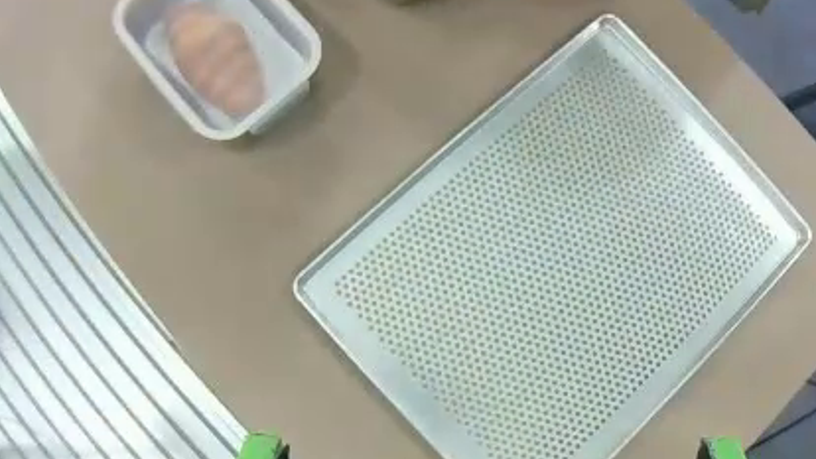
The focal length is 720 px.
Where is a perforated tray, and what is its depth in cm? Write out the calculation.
Position in the image: (543, 282)
Endpoints: (448, 146), (673, 392)
Size in pixels = sqrt((673 - 448)^2 + (392 - 146)^2) = 333 px
Real size ≈ 30.6 cm
Depth = focal length * real size / size in pixels = 720 * 30.6 / 333 = 66.2 cm
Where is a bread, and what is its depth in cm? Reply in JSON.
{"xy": [209, 46], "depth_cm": 59.3}
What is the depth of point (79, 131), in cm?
61.1
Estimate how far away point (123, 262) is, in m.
0.599
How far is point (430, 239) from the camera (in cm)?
63.4
